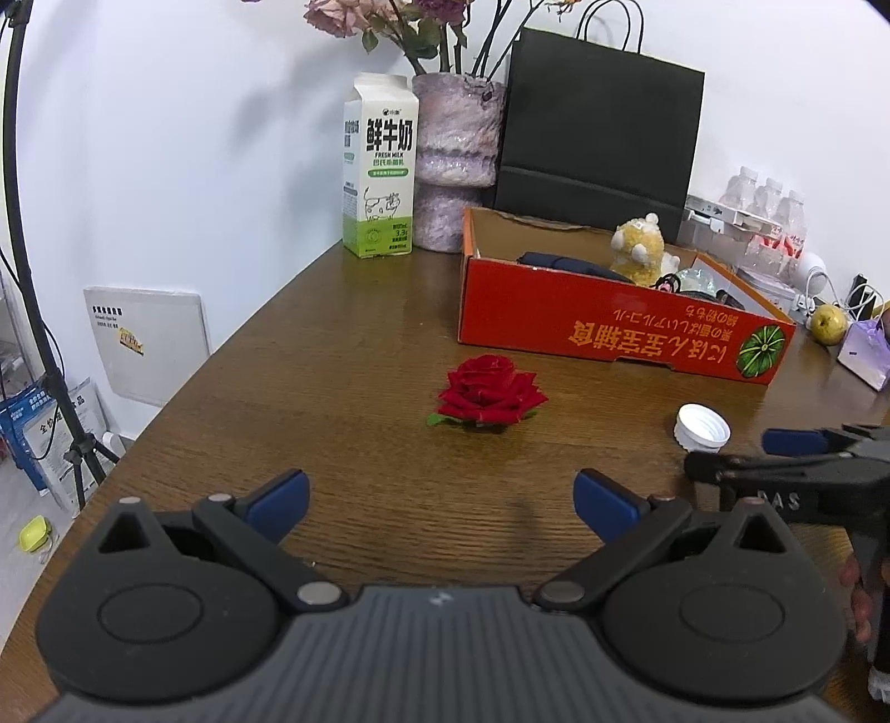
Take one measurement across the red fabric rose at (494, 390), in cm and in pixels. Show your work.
Real size ≈ 5.9 cm
Edges: (447, 386), (547, 396)
Size in pixels = √((547 − 447)² + (396 − 386)²) = 100 px
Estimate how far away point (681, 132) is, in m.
0.401
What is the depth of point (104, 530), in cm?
6.4
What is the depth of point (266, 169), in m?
0.601
